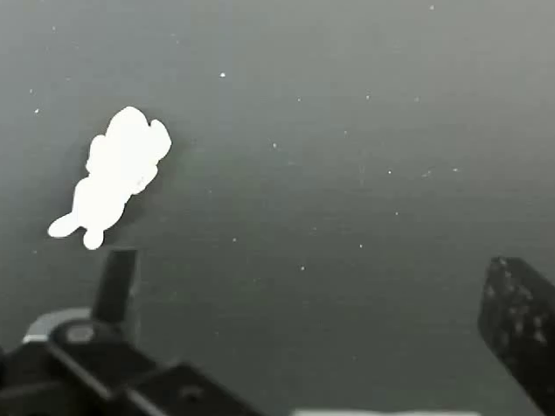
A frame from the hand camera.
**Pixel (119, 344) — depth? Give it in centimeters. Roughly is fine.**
Its depth is about 11 centimeters.

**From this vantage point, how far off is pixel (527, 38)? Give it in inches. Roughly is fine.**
About 18 inches.

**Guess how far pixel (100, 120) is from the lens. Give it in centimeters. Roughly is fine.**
Approximately 40 centimeters.

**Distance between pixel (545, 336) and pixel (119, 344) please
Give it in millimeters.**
It's about 88 millimeters.

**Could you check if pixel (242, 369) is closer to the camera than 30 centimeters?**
no

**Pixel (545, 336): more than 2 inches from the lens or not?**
yes

